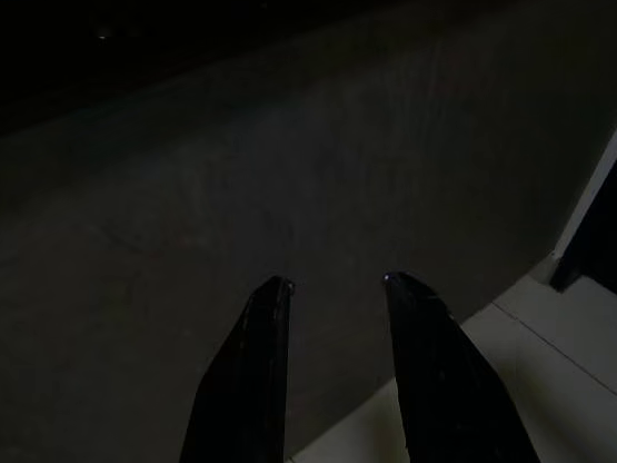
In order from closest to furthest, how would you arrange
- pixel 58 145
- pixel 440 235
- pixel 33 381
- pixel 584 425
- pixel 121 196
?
pixel 58 145 < pixel 121 196 < pixel 33 381 < pixel 440 235 < pixel 584 425

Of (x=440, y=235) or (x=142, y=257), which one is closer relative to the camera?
(x=142, y=257)

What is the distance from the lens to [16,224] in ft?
0.796

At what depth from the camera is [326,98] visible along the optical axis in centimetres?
32.9

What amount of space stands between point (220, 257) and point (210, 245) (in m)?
0.019

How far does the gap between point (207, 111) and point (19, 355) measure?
0.201 metres

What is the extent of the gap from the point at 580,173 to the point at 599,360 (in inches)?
15.17

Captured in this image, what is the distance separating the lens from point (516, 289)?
1.023m

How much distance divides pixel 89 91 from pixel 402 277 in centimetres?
19.9

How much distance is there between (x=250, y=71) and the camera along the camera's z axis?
0.906ft

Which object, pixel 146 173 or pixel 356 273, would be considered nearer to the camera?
pixel 146 173

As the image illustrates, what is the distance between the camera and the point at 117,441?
1.347 ft

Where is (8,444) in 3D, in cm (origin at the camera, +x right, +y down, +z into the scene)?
(-22.1, 15.7, 33.0)

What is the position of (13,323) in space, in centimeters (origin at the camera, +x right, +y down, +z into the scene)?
(-18.2, 5.7, 27.6)

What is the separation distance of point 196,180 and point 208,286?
103 millimetres

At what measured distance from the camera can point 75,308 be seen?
0.298m

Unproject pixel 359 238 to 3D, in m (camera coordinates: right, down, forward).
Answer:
(0.051, 0.006, 0.467)

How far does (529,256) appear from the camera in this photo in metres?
0.916

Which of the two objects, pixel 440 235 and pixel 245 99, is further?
pixel 440 235

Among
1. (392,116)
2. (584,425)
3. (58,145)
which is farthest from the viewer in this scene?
(584,425)

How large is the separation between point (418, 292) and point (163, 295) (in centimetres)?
28.5

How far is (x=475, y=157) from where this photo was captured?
0.524 m

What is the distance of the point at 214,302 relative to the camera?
0.381 meters
